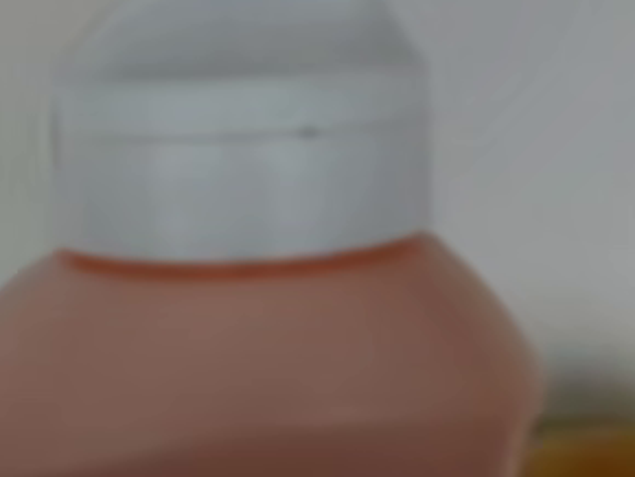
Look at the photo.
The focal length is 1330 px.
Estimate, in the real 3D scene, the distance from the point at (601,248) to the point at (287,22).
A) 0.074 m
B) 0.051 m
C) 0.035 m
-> B
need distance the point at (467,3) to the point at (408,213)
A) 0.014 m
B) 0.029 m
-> B
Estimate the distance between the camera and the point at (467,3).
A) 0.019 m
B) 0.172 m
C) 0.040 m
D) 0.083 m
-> B
